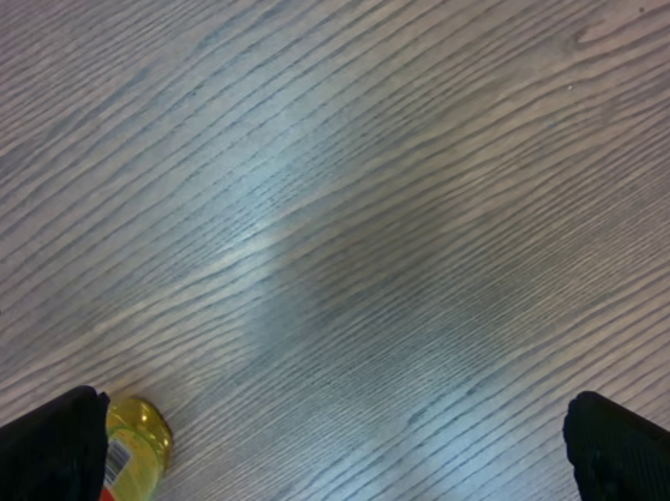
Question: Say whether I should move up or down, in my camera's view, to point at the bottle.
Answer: down

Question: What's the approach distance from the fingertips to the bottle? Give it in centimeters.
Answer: 13.0 cm

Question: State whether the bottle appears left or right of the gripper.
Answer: left

